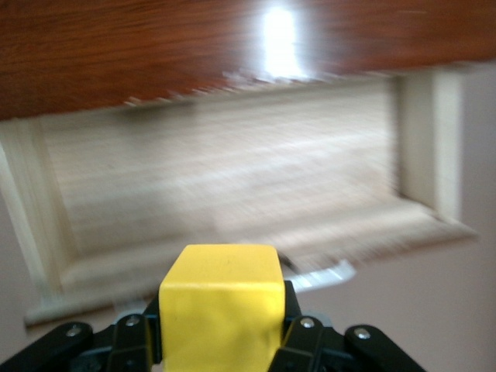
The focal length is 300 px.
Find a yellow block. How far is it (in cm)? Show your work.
Pixel: (221, 294)
Opposite edges: (160, 308), (284, 308)
Size in pixels = 284 - 160 = 124 px
Actual size: about 5.0 cm
Distance = focal length * actual size / size in pixels = 300 * 5.0 / 124 = 12.1 cm
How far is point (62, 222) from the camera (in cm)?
24.5
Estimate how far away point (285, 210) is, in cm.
27.6
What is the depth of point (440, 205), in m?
0.27
